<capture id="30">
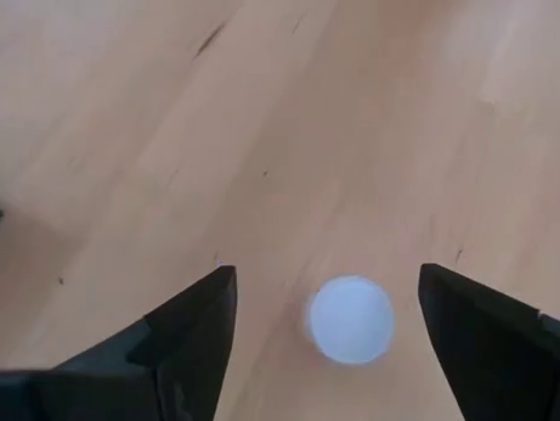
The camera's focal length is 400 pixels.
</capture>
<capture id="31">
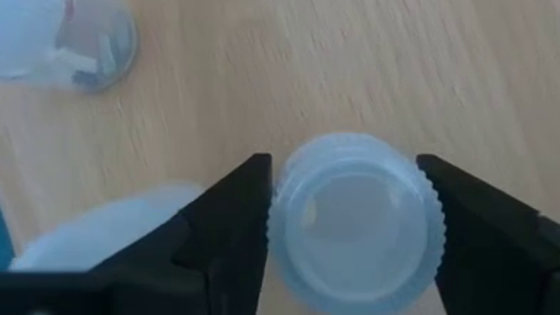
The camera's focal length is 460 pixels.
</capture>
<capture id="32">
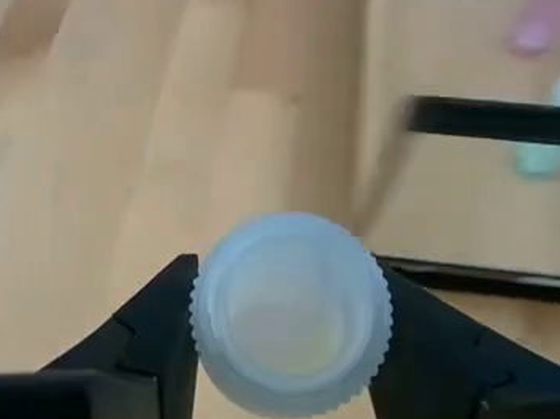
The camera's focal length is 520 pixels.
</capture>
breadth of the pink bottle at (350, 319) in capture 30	3 cm
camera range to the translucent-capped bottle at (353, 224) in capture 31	8 cm
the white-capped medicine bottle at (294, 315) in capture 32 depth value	8 cm
